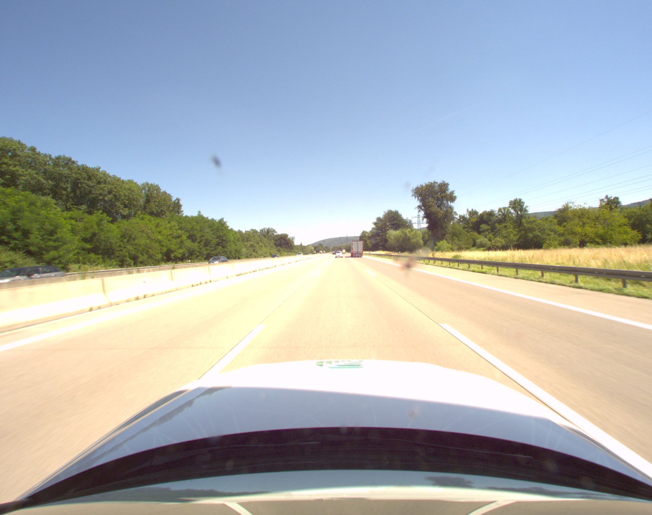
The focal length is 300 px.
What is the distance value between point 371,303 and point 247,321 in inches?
136

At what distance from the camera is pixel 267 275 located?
62.8 ft

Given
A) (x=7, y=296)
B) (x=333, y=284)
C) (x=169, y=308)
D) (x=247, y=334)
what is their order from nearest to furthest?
(x=247, y=334) → (x=7, y=296) → (x=169, y=308) → (x=333, y=284)

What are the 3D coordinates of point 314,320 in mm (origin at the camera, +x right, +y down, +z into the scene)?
(-246, 1367, 6613)

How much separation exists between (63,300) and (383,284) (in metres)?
10.6

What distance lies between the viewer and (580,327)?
5.45m

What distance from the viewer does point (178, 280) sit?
12.9 metres

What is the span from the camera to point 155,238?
46.6m

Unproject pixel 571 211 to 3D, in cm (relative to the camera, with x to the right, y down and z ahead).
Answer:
(4187, -782, 4859)

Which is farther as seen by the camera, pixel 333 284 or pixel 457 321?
pixel 333 284

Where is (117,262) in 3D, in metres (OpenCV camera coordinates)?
(-27.84, 0.56, 40.49)

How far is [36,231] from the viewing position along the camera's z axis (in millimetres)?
31017

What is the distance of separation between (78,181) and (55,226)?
56.5 metres

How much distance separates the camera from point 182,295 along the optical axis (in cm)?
1098

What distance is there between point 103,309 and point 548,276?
17.4 metres

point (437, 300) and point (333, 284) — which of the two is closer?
point (437, 300)

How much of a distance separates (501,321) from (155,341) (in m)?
6.59

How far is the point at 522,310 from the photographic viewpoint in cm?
701

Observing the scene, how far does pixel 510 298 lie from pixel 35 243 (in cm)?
4070

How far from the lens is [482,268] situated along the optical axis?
18.8 metres

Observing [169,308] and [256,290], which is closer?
[169,308]

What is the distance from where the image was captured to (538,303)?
7840 mm

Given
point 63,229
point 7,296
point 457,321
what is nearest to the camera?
point 457,321
